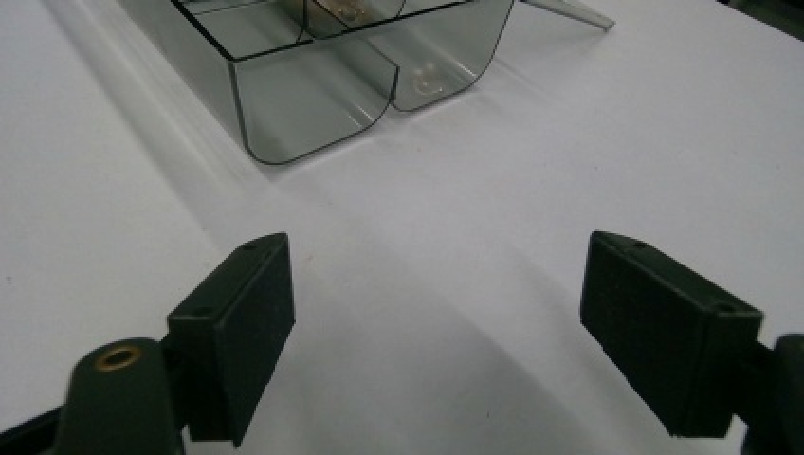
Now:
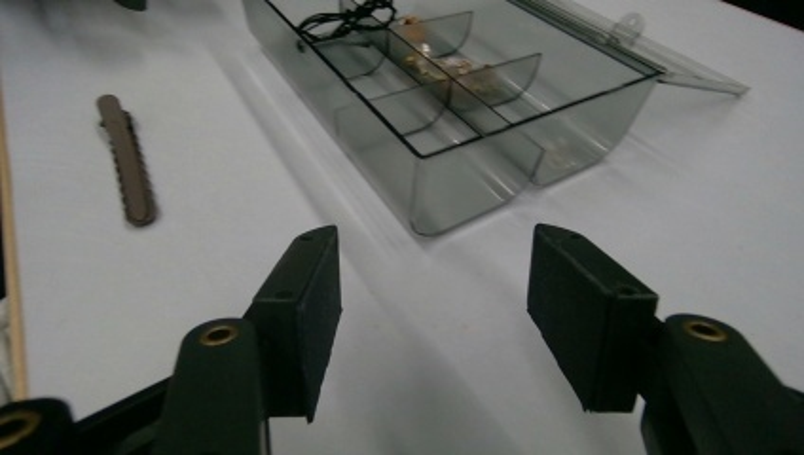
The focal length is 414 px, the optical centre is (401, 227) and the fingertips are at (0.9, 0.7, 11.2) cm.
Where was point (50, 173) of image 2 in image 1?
out of view
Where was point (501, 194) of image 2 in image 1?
[360, 119]
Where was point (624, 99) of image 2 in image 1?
[485, 16]
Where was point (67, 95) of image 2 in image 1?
out of view
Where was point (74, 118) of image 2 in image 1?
out of view
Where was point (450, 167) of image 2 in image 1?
[280, 79]
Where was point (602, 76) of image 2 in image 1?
out of view
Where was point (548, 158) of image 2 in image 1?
[415, 83]
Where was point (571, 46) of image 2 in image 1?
out of view
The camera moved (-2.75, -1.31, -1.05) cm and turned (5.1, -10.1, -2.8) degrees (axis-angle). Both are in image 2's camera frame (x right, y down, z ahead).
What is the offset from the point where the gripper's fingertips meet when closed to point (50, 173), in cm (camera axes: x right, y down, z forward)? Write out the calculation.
Same point in image 1: out of view, so can't triangulate
Depth by eye: about 17.5 cm
Right of the camera: about -15.0 cm
Down from the camera: about -2.3 cm
From the fingertips = (right, down, depth) - fingertips = (-15.0, -2.3, 17.5) - (0.9, 0.7, 11.2) = (-15.9, -3.0, 6.3) cm
Between the fingers? no
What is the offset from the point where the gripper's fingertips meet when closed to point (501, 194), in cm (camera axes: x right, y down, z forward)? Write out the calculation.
Same point in image 1: (360, 119)
Lens distortion: small
With the camera's turn undone = (360, 119) rotated by (-5.1, 10.1, 2.8) degrees = (438, 158)
Parallax in x = 438 - 501 = -63 px
Pixels from centre = 438 - 401 = 37 px
Depth = (focal length * move right - pixels from centre * move ahead) / parallax = (414 * (-2.75) - 37 * (-1.05)) / (-63) = (-1138.5 - (-38.85)) / (-63) = -1099.65 / (-63) = 17.5 cm
Right of the camera = (x - centre x) * depth / focal length = (501 - 401) * 17.5 / 414 = 4.2 cm
Down from the camera = (y - centre y) * depth / focal length = (194 - 227) * 17.5 / 414 = -1.4 cm
From the fingertips = (right, down, depth) - fingertips = (4.2, -1.4, 17.5) - (0.9, 0.7, 11.2) = (3.3, -2.1, 6.3) cm
Between the fingers? no
